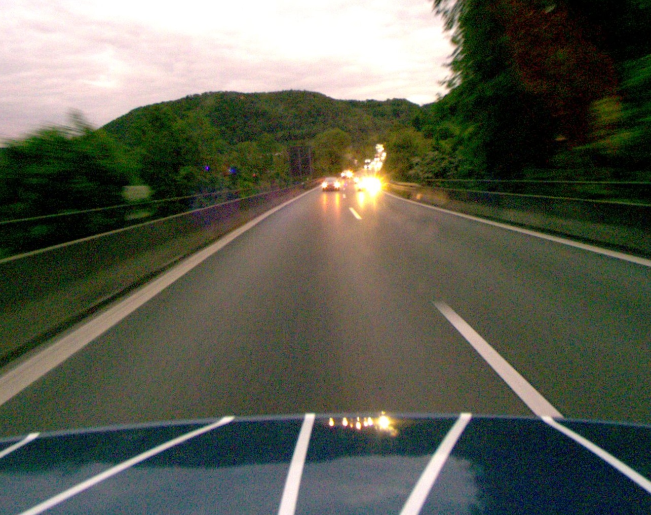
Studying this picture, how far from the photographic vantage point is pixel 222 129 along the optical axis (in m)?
63.2

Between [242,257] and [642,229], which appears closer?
[642,229]

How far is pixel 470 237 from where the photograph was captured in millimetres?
11648

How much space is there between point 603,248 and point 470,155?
122 feet

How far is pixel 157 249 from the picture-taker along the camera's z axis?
8272mm

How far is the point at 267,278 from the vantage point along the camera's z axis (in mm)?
7934

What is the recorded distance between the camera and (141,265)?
294 inches

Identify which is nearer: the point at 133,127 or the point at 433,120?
the point at 433,120

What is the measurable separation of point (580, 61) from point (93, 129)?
22573 millimetres

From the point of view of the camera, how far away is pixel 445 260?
8.97 m

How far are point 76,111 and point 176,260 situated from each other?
11214mm

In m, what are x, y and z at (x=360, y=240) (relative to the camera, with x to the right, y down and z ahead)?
(0.88, -0.48, 11.99)

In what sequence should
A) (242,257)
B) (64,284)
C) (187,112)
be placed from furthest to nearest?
(187,112) → (242,257) → (64,284)

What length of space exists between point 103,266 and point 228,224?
25.5 ft

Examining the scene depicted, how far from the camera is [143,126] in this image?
68.8 m

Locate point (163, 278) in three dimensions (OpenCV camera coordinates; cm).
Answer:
(-280, 34, 800)

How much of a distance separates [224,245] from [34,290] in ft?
23.6

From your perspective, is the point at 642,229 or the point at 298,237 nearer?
the point at 642,229

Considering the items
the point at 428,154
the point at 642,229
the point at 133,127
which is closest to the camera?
the point at 642,229

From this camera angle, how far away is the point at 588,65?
78.1 feet

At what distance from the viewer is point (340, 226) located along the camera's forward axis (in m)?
15.3

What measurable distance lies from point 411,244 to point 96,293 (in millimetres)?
7149

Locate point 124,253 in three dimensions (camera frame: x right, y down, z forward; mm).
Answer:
(-3051, -68, 6936)
